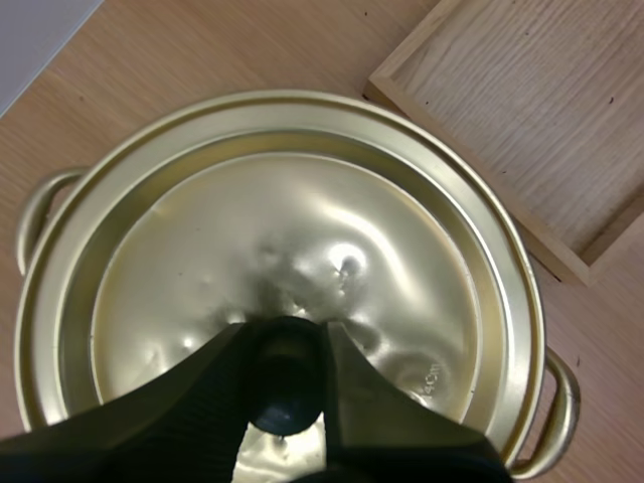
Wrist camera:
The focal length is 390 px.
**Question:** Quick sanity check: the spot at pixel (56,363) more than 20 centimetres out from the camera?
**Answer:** No.

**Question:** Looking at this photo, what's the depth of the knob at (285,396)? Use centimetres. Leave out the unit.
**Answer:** 10.9

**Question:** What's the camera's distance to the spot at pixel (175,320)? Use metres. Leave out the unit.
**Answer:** 0.135

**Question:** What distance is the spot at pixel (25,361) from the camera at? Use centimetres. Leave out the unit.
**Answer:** 12.5

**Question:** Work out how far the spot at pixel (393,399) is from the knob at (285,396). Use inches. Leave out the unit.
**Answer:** 1.8

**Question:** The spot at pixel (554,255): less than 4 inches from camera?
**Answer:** No.

